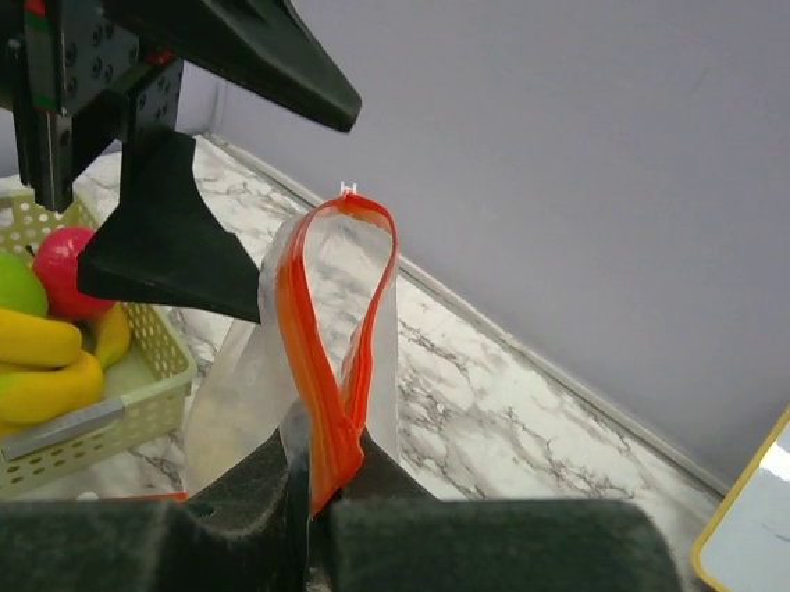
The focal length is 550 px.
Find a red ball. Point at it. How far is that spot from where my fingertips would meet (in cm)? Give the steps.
Where the fingertips would meet: pixel (322, 403), depth ≈ 14.9 cm
Red ball: pixel (56, 263), depth ≈ 43.2 cm
Ahead = object depth - fingertip depth = 43.2 - 14.9 = 28.3 cm
Right of the fingertips ≈ -22.5 cm
Down from the fingertips ≈ -7.6 cm
Distance = sqrt(ahead^2 + right^2 + down^2) = sqrt(28.3^2 + (-22.5)^2 + (-7.6)^2) = 36.9 cm
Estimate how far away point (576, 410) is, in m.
0.616
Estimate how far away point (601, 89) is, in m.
0.521
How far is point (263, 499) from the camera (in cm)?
7.8
